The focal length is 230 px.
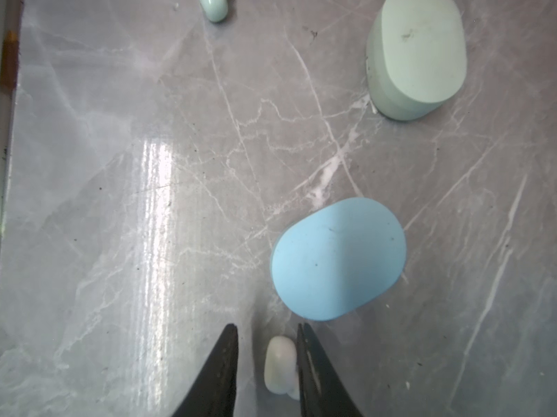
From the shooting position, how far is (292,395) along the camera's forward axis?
4.42 inches

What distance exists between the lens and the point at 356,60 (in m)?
0.135

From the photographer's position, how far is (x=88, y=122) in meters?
0.119

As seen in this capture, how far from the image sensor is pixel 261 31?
13.1 cm

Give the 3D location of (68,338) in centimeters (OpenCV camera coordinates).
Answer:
(-10.1, 5.9, 10.9)

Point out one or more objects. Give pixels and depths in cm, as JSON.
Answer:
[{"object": "closed blue case", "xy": [338, 259], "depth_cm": 9.8}, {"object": "white earbud", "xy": [279, 364], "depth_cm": 10.5}]

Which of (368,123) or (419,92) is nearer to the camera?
(419,92)

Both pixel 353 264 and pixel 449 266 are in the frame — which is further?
pixel 449 266

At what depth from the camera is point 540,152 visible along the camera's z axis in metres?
0.140

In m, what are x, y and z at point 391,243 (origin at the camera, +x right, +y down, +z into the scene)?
(0.047, 0.014, 0.101)

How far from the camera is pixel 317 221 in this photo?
0.099 meters

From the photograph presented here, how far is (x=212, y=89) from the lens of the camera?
0.413 feet

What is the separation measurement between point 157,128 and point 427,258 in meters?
0.157

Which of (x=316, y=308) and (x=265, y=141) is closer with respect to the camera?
(x=316, y=308)

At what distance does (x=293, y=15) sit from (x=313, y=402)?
0.558ft

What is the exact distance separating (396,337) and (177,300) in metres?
0.112

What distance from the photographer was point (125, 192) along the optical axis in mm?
117

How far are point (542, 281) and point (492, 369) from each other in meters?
0.051
